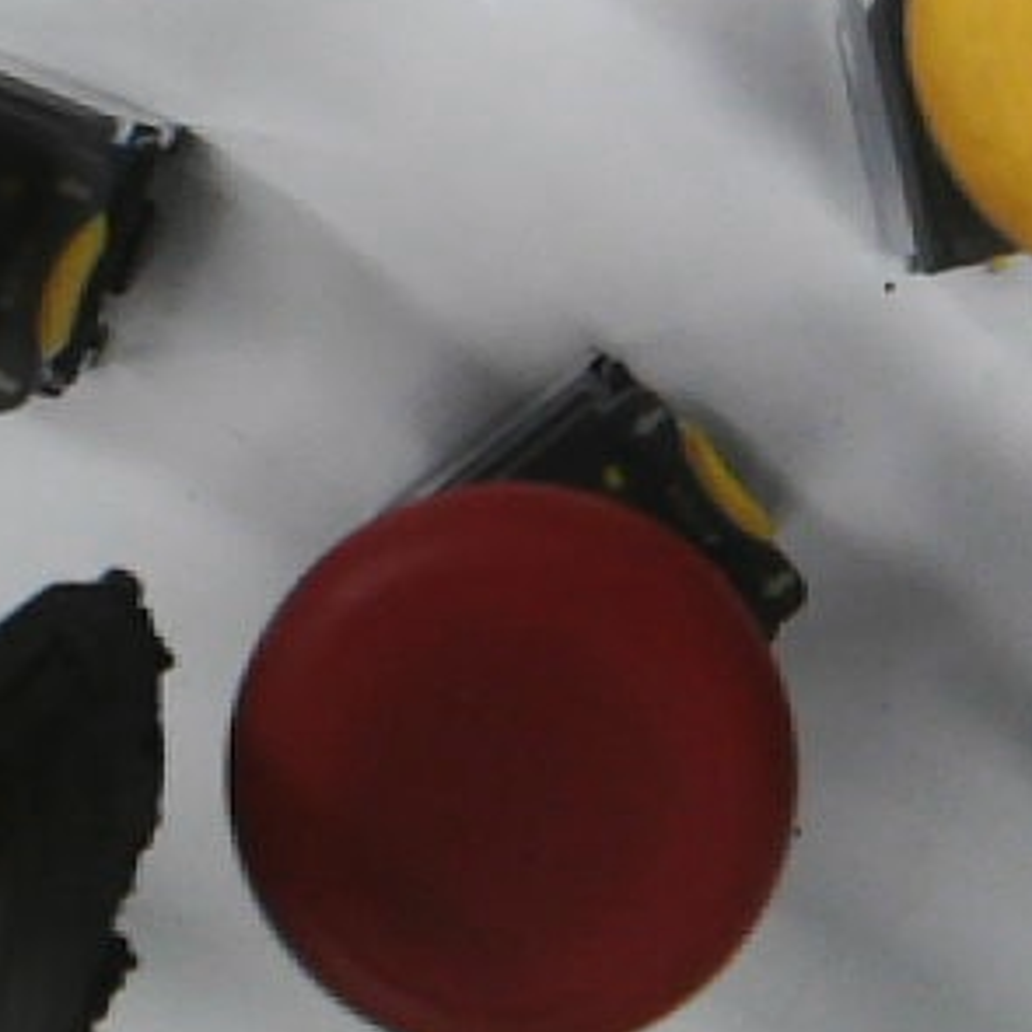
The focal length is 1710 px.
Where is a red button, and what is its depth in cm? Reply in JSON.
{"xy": [516, 767], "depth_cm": 11.3}
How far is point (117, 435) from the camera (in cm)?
19.0
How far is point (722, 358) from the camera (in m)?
0.19
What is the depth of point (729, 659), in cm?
11.3
